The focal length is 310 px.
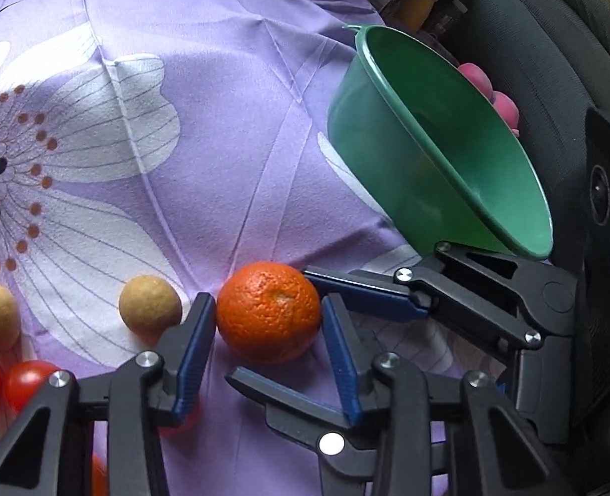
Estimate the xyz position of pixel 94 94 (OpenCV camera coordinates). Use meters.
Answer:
(-0.101, -0.074, 0.109)

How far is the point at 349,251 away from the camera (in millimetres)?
144

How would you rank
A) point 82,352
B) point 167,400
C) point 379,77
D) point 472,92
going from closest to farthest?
point 167,400 < point 82,352 < point 379,77 < point 472,92

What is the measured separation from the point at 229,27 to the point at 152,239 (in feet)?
0.680

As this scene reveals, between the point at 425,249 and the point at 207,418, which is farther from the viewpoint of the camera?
the point at 425,249

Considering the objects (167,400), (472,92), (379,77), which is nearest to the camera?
(167,400)

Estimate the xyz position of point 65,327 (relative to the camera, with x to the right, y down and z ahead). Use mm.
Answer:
(-97, 36, 95)

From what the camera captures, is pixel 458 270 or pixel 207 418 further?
pixel 458 270

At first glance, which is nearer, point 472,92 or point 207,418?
point 207,418

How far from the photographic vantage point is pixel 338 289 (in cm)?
12.9

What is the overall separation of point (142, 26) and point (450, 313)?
0.282 metres

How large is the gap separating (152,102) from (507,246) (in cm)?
19.1

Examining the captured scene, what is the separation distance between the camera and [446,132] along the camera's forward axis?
0.266 metres

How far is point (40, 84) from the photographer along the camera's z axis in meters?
0.092

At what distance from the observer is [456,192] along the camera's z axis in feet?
0.397

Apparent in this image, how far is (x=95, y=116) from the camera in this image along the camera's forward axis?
110 mm

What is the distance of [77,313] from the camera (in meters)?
0.099

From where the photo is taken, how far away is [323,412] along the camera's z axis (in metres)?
0.086

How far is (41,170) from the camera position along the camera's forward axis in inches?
3.85

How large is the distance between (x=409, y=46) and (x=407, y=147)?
0.508 ft

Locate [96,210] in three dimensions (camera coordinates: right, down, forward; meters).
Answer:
(-0.092, -0.016, 0.113)

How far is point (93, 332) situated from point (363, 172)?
0.495 ft

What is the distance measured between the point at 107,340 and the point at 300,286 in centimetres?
8.3
